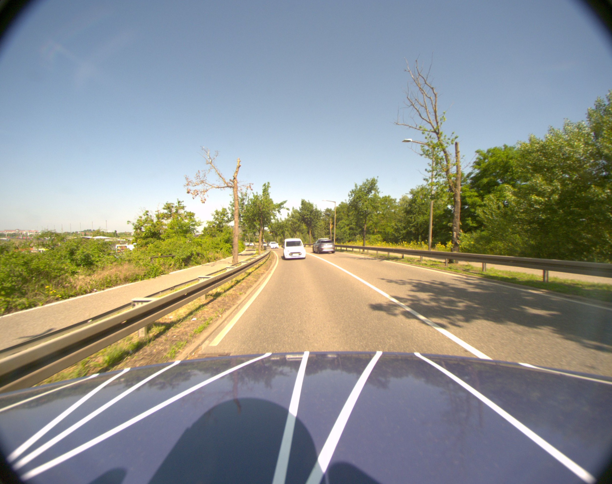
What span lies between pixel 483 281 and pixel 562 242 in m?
6.24

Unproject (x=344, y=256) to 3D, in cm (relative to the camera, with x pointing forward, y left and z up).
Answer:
(2046, -351, -113)

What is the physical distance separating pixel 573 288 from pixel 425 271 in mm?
4397

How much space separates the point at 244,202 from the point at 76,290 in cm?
1383

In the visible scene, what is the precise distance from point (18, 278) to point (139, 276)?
279 cm

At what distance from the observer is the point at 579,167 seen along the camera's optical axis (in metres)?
9.20

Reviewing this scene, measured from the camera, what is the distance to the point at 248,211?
1967 centimetres

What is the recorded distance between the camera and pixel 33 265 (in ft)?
18.0

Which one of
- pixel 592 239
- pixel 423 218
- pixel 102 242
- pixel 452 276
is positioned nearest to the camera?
pixel 452 276

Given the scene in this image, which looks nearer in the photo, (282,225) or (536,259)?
(536,259)

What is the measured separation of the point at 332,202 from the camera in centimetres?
4085

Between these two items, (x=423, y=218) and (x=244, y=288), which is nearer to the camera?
(x=244, y=288)

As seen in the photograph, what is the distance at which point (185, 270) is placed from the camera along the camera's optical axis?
11299 mm

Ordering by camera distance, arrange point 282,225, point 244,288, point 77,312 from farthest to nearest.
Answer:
1. point 282,225
2. point 244,288
3. point 77,312

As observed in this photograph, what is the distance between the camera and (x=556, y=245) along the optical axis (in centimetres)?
996

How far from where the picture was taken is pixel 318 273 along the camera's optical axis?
35.5 ft

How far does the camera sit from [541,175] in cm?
1033

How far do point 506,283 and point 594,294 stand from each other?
1.66m

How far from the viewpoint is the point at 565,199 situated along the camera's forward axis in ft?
33.6

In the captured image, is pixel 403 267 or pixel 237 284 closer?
pixel 237 284

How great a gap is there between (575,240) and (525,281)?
16.6 ft

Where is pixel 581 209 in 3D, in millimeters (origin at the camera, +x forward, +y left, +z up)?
(9795, -12523, 1598)

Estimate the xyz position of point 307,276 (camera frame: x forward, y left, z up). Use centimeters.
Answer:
(1011, 0, -150)
